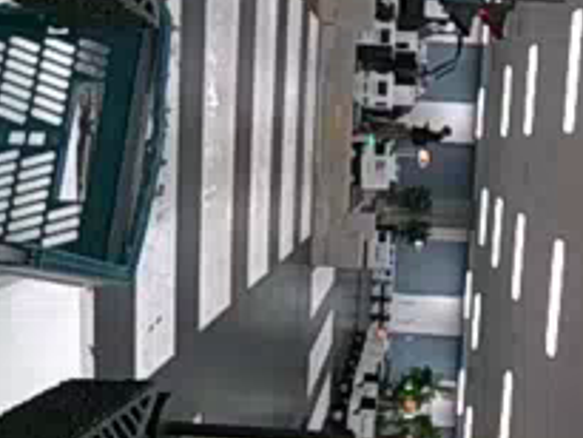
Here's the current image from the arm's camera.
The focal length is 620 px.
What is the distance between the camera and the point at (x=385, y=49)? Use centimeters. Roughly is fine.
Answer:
Approximately 886 centimeters.
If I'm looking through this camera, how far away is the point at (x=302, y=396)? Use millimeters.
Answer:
6956 millimeters or so.
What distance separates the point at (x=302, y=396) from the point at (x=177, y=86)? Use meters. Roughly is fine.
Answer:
About 4.87 meters.
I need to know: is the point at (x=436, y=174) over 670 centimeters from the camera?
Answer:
yep
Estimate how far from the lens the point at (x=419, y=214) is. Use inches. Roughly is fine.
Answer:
It's 466 inches away.
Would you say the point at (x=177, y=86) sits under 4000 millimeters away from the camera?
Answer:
yep
